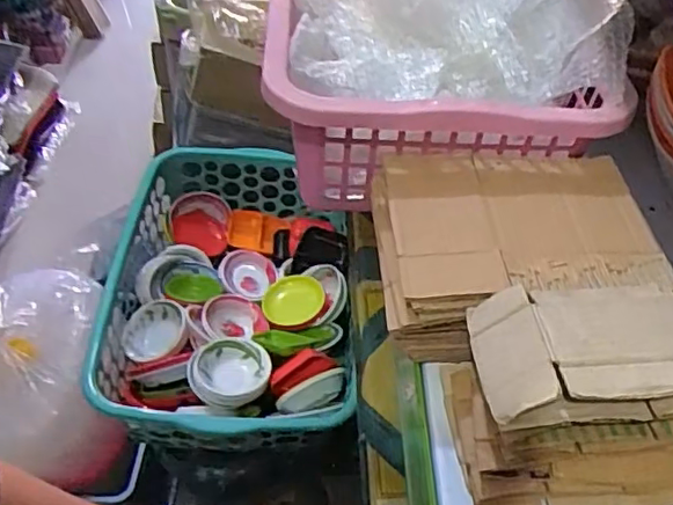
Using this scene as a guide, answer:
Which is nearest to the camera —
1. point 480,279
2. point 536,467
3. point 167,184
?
point 536,467

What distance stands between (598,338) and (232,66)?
761mm

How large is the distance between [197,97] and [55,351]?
0.435m

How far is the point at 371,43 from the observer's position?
60.2 cm

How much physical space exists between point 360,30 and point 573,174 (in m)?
0.234

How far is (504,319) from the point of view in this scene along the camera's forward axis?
1.416 feet

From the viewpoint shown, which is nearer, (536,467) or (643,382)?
(643,382)

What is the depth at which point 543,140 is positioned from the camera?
54.8 centimetres

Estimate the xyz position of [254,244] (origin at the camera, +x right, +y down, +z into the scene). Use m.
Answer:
(-0.130, -0.012, 1.077)

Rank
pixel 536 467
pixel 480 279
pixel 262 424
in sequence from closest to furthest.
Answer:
pixel 536 467, pixel 480 279, pixel 262 424

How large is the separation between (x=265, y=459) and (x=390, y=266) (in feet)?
1.578

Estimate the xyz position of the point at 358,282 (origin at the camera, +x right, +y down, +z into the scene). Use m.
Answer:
(0.026, 0.035, 0.798)

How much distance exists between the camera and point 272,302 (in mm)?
897

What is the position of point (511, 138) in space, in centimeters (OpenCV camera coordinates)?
(14.7, -9.6, 55.7)

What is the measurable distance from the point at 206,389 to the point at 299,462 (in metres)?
0.196

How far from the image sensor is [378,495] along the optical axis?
23.41 inches

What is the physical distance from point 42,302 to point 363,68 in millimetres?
683

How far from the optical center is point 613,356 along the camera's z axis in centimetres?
39.1

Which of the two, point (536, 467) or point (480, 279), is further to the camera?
point (480, 279)

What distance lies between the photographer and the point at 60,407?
3.091 ft

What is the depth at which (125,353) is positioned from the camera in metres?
0.872

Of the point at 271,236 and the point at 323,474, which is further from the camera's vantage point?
the point at 271,236

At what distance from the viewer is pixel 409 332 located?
0.489m
